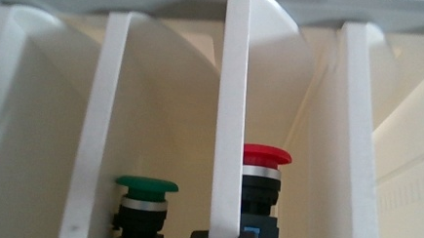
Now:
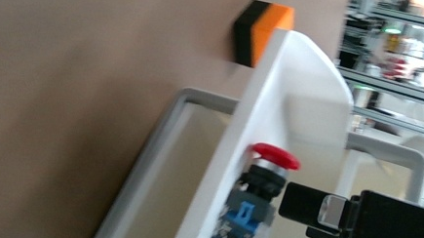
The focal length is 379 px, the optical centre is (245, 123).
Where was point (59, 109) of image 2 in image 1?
out of view
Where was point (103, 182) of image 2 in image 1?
out of view
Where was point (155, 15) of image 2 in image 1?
out of view
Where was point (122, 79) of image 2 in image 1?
out of view
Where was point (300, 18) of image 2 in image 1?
out of view
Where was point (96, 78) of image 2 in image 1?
out of view
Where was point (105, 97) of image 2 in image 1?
out of view
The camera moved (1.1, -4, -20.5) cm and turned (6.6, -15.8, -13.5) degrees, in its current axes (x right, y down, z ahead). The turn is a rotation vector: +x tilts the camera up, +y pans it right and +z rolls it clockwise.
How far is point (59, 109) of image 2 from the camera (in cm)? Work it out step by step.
Same point in image 1: out of view, so can't triangulate
Depth by eye ≈ 30.4 cm
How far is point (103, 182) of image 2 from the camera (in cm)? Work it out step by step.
Same point in image 1: out of view, so can't triangulate
Depth by eye ≈ 38.6 cm
